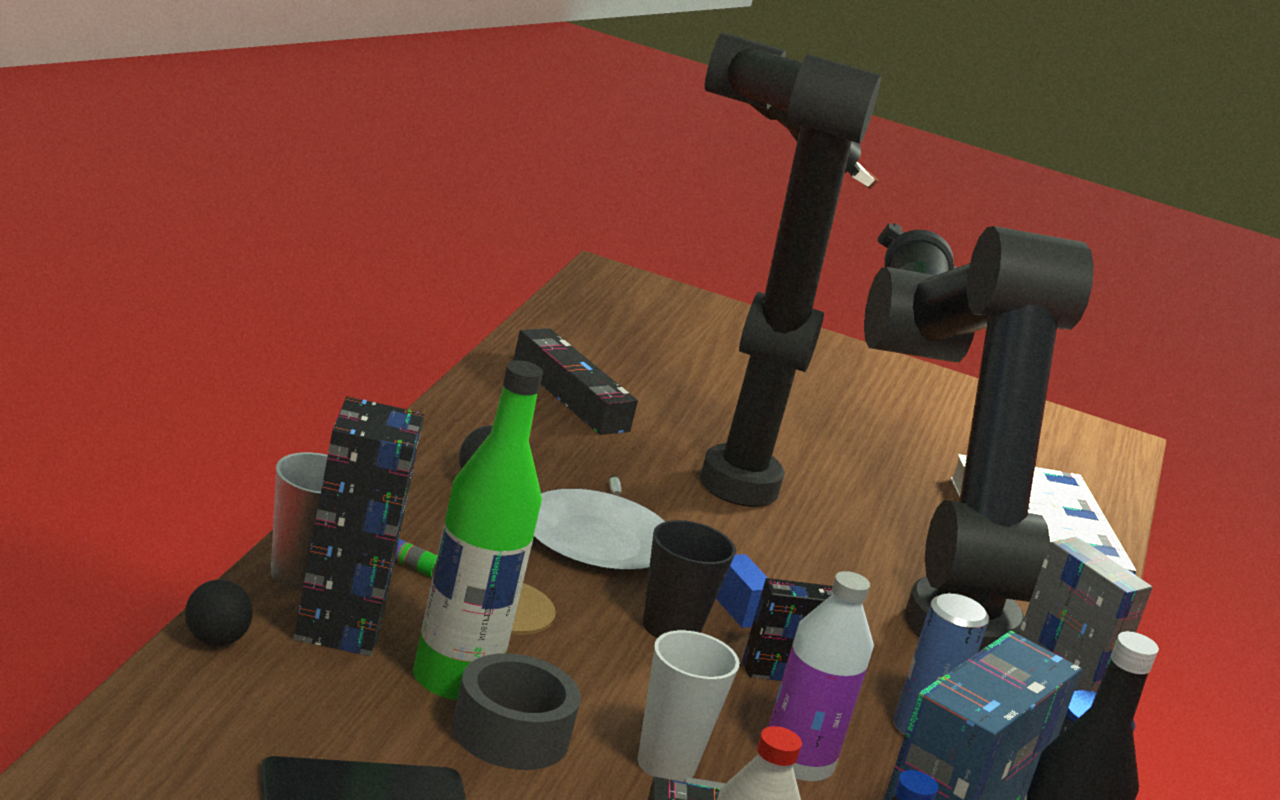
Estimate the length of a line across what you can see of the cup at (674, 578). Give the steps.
True span: about 6.9 cm
Opposite edges: (648, 576), (721, 584)
Apparent span = sqrt((721 - 648)^2 + (584 - 576)^2) = 73 px
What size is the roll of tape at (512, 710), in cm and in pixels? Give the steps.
True span: about 9.8 cm
Opposite edges: (458, 697), (573, 726)
Apparent span = sqrt((573 - 458)^2 + (726 - 697)^2) = 119 px
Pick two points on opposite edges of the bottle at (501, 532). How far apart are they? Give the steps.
True span: about 7.4 cm
Opposite edges: (445, 520), (532, 540)
Apparent span = sqrt((532 - 445)^2 + (540 - 520)^2) = 89 px
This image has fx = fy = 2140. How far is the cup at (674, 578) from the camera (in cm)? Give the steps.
Depth = focal length * true span / apparent span = 2140 * 6.9 / 73 = 202.3 cm
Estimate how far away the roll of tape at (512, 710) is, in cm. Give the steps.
Depth = focal length * true span / apparent span = 2140 * 9.8 / 119 = 176.2 cm
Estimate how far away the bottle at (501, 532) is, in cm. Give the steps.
Depth = focal length * true span / apparent span = 2140 * 7.4 / 89 = 177.9 cm
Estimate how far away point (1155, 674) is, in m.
3.684
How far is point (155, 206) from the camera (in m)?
4.570
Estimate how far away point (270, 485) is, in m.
3.581
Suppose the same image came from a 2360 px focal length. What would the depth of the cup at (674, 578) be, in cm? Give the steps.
Depth = focal length * true span / apparent span = 2360 * 6.9 / 73 = 223.1 cm
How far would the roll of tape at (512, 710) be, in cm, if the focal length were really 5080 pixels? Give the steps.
Depth = focal length * true span / apparent span = 5080 * 9.8 / 119 = 418.4 cm
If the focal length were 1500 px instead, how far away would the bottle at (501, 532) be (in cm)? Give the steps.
Depth = focal length * true span / apparent span = 1500 * 7.4 / 89 = 124.7 cm
